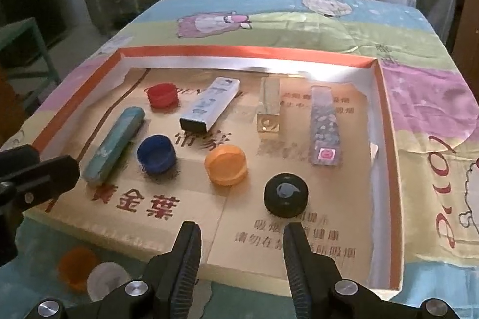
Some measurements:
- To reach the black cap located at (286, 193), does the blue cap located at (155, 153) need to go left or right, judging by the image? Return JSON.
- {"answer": "right"}
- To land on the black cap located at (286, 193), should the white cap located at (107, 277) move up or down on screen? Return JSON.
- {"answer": "up"}
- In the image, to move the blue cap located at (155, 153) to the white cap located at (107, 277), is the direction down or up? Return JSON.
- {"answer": "down"}
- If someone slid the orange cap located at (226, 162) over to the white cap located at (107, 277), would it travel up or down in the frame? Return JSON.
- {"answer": "down"}
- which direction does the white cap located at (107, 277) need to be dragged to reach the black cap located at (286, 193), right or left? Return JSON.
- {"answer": "right"}
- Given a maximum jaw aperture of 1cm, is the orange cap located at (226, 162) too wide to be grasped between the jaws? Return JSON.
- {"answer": true}
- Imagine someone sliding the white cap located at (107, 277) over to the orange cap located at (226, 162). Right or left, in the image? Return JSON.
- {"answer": "right"}
